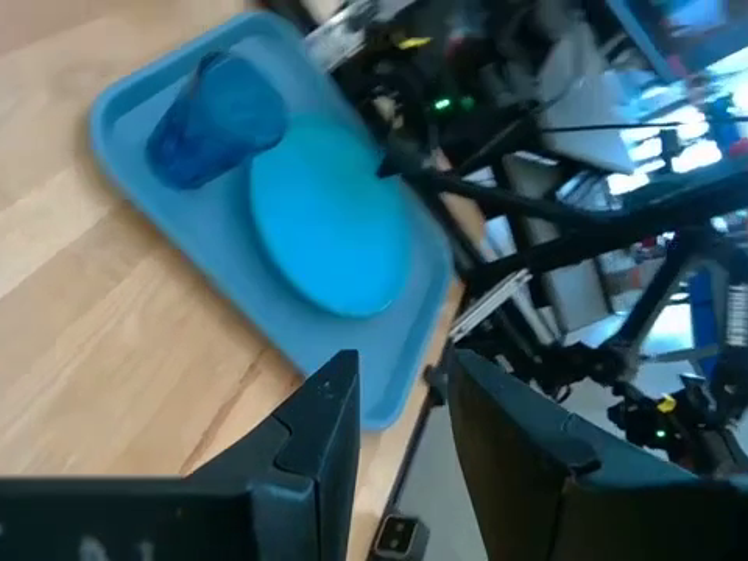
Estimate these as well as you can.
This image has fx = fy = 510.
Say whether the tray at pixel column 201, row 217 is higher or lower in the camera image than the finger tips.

higher

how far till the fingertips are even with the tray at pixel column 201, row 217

approximately 388 millimeters

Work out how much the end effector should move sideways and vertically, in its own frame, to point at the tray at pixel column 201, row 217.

165 millimeters left, then 50 millimeters down

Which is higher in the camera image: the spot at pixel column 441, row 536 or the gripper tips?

the gripper tips

